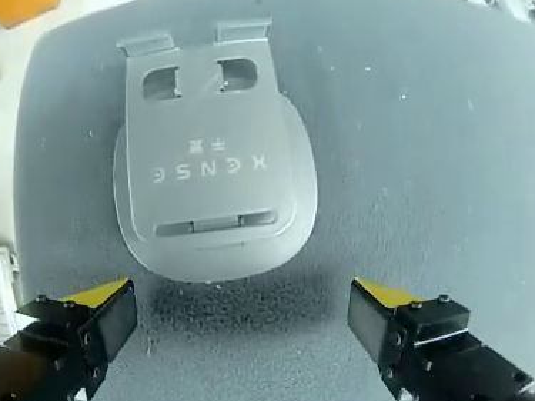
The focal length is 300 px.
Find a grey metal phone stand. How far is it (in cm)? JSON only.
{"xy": [213, 163], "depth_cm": 10.6}
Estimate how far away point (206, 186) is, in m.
0.105
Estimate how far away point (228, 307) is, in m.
0.118
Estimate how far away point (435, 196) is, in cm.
12.7
